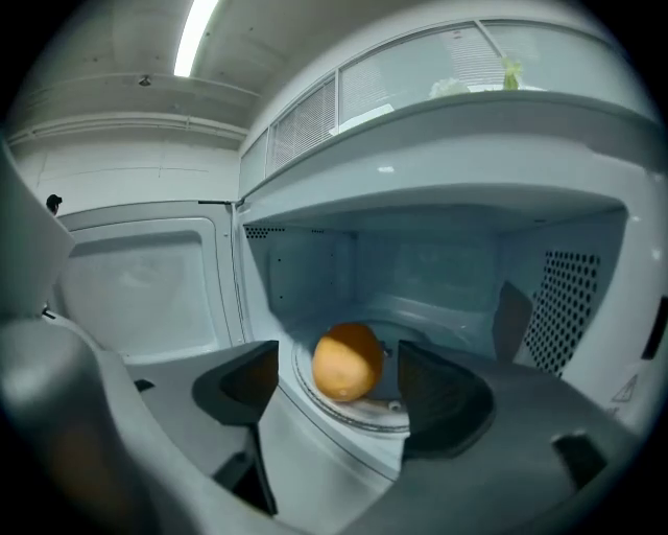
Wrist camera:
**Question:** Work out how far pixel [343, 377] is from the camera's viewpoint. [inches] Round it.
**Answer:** 4 in

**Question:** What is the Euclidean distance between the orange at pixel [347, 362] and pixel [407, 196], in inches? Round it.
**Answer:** 5 in

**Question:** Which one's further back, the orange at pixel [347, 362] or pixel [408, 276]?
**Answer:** pixel [408, 276]

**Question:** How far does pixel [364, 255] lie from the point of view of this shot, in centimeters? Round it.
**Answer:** 36 cm

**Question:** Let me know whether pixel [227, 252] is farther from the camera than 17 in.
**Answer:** no

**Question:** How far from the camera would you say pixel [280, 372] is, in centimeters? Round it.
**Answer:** 16 cm

